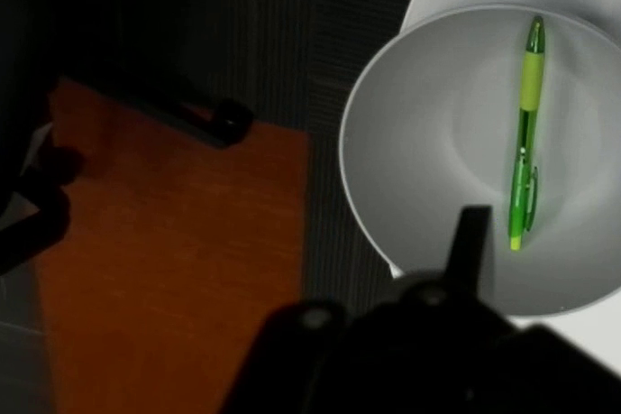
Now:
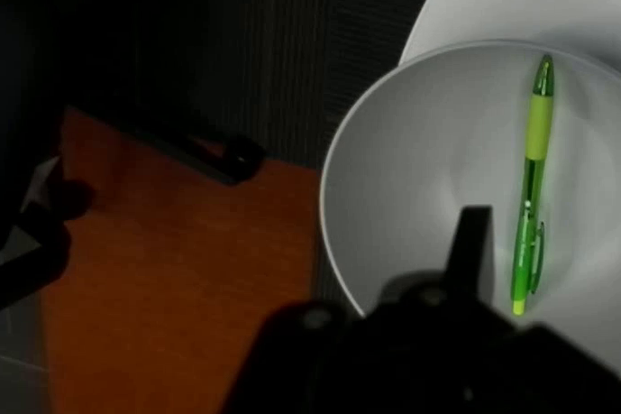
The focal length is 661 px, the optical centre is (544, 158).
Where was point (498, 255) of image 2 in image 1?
[496, 200]
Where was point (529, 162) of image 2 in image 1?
[523, 113]
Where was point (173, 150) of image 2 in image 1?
[163, 114]
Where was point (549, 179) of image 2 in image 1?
[541, 128]
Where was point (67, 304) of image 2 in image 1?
[61, 269]
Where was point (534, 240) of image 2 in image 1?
[529, 183]
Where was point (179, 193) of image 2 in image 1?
[169, 157]
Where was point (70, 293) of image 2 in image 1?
[64, 258]
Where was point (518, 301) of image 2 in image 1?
[515, 238]
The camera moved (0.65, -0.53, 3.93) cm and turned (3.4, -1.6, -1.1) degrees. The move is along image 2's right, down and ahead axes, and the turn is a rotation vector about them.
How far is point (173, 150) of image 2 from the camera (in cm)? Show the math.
In image 1: (163, 114)
Lens distortion: small
With the camera's turn undone = (163, 114) rotated by (-3.4, 1.6, 1.1) degrees = (189, 147)
Disparity in x = 189 − 173 = 16 px
Pixels from centre = 189 − 544 = -355 px
Depth = (focal length × move right − pixels from centre × move ahead) / disparity = (661 × 0.65 − (-355) × 3.93) / 16 = (429.65 − (-1395.15)) / 16 = 1824.8 / 16 = 114.0 cm
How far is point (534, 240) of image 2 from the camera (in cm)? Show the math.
In image 1: (529, 183)
Lens distortion: small
With the camera's turn undone = (529, 183) rotated by (-3.4, 1.6, 1.1) degrees = (547, 222)
Disparity in y = 222 − 240 = -18 px
Pixels from centre = 222 − 158 = 64 px
Depth = (focal length × move down − pixels from centre × move ahead) / disparity = (661 × (-0.53) − 64 × 3.93) / (-18) = (-350.33 − 251.52) / (-18) = -601.85 / (-18) = 33.4 cm
